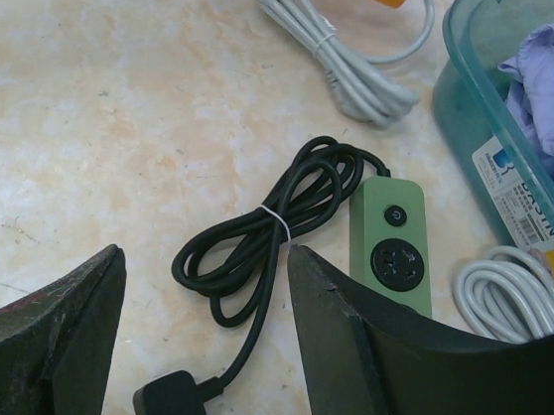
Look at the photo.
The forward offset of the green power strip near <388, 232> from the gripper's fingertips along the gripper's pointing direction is 94 millimeters.
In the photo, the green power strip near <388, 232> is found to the right of the gripper.
